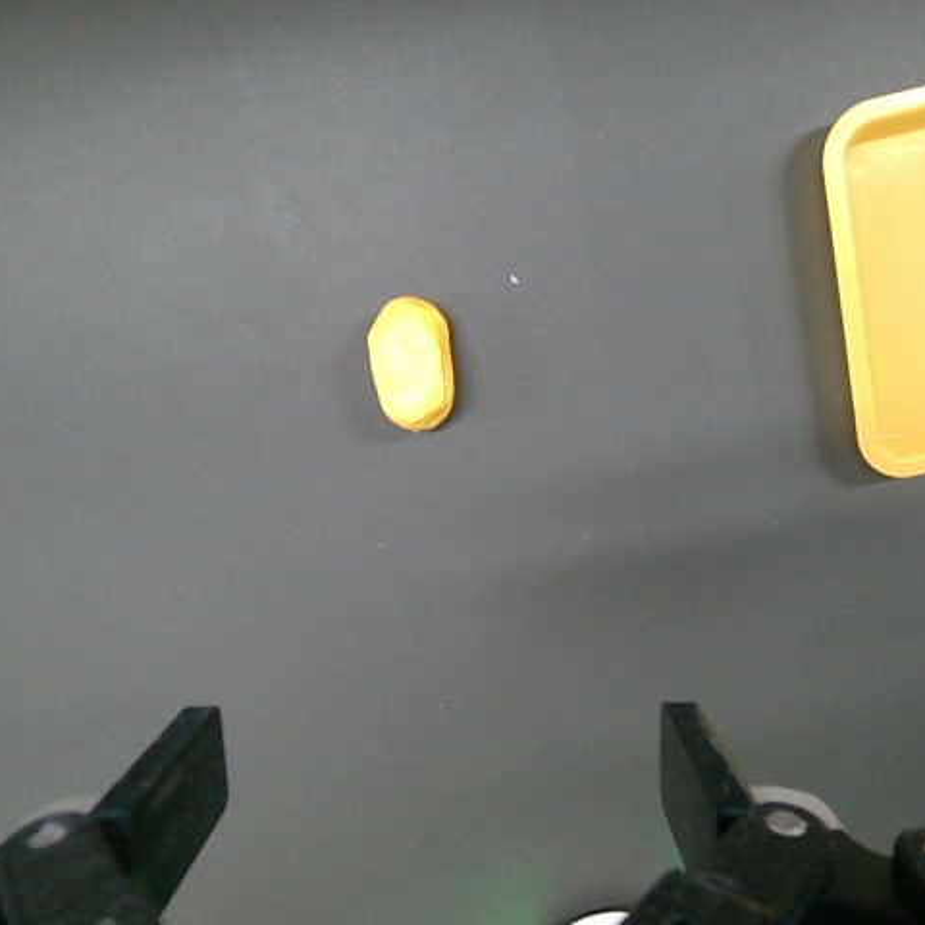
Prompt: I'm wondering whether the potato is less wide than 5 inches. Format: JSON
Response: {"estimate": true}

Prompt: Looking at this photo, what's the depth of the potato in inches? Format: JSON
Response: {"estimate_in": 19.9}

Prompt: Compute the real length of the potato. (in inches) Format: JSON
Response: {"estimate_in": 3.6}

